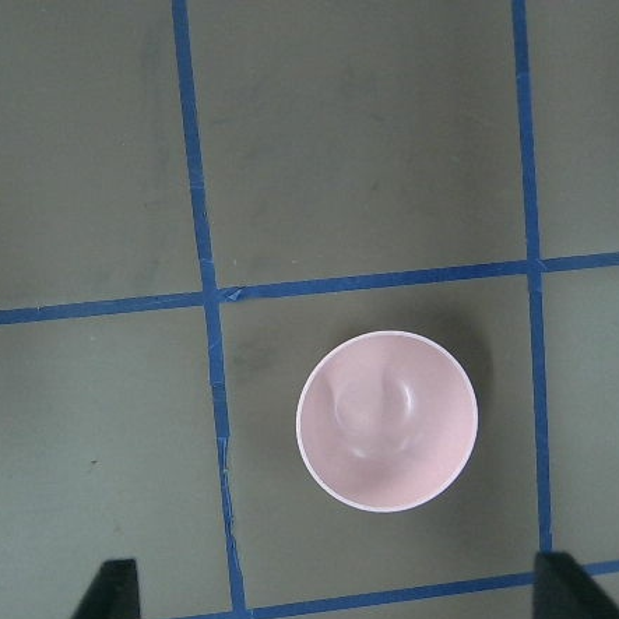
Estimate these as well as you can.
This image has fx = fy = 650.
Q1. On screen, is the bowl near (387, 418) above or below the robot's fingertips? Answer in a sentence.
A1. The bowl near (387, 418) appears above the robot's fingertips in the picture.

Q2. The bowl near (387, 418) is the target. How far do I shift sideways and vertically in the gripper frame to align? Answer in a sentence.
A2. It's 6.0 centimetres to the right and 3.3 centimetres down.

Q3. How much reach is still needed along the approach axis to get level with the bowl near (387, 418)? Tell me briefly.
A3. Approximately 30.7 centimetres.

